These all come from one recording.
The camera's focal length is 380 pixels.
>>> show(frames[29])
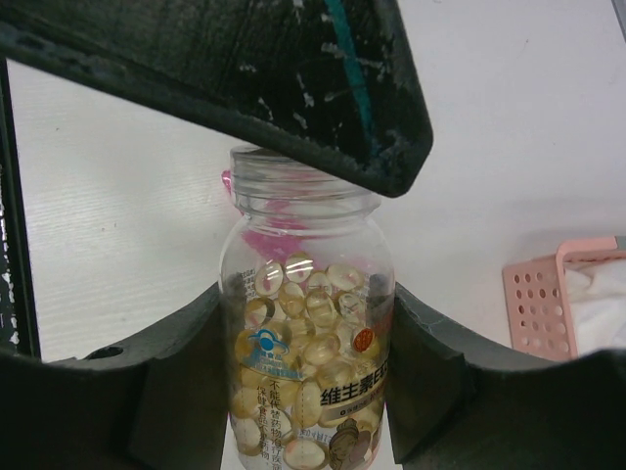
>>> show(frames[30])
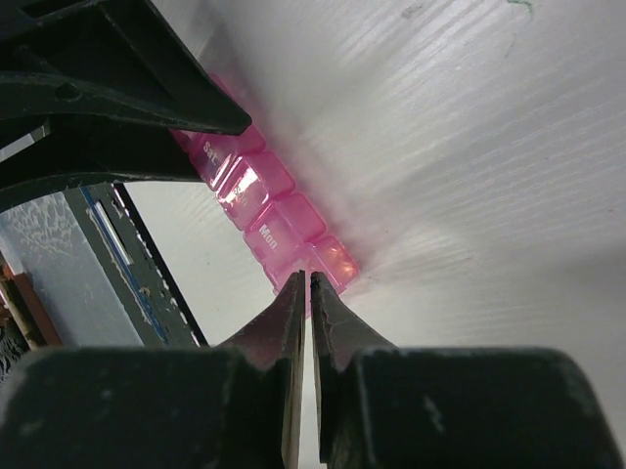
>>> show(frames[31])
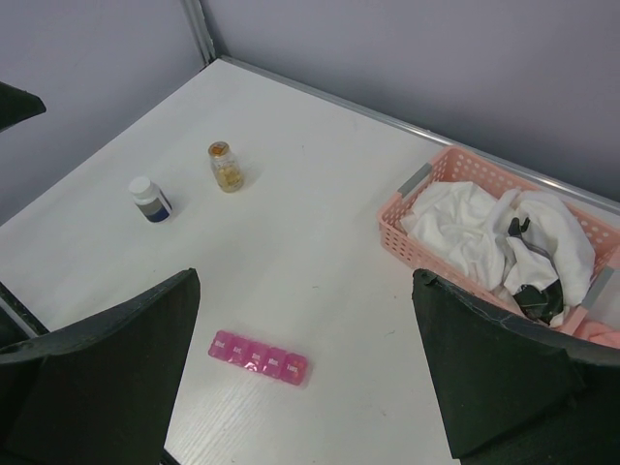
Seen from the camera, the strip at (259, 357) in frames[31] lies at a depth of 53 cm.
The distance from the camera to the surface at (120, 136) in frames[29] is 34 cm.
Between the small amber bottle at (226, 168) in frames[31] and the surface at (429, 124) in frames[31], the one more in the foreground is the small amber bottle at (226, 168) in frames[31].
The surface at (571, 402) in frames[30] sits 3 cm from the camera.
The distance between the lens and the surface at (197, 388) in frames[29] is 9 cm.
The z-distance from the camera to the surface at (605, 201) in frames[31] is 66 cm.
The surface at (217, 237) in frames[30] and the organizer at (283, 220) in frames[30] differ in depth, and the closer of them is the organizer at (283, 220) in frames[30].
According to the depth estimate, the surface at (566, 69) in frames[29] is 46 cm from the camera.
